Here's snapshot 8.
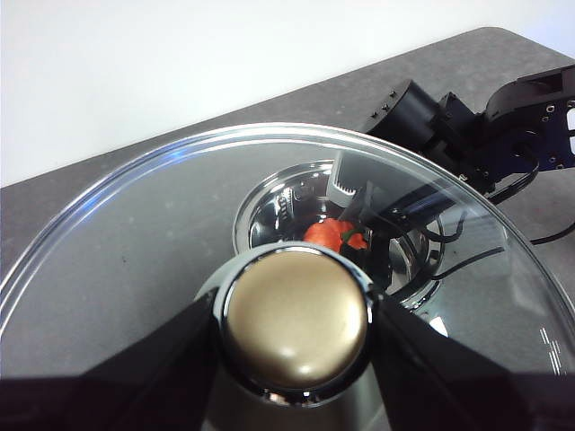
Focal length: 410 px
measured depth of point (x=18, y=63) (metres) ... 0.658
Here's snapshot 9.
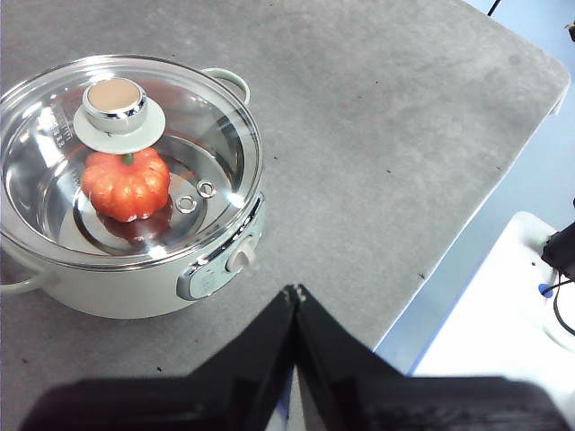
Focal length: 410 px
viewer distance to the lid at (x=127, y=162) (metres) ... 0.370
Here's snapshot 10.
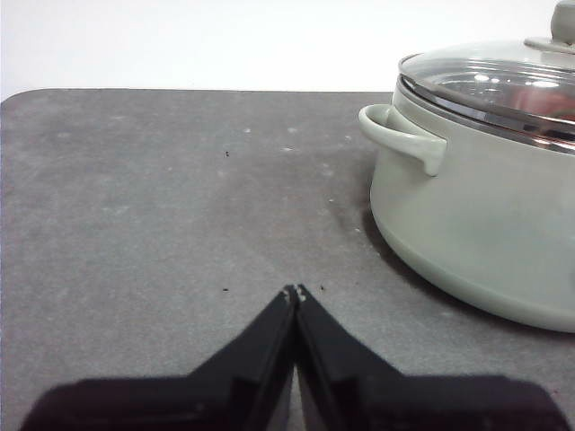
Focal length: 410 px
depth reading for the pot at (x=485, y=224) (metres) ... 0.246
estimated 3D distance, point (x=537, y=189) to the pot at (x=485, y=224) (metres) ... 0.035
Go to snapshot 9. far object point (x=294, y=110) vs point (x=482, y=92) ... point (x=482, y=92)
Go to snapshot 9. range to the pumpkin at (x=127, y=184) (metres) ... 0.370
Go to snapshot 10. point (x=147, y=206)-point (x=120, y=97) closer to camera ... point (x=147, y=206)
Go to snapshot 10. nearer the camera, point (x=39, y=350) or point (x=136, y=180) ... point (x=39, y=350)
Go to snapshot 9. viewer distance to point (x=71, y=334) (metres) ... 0.411
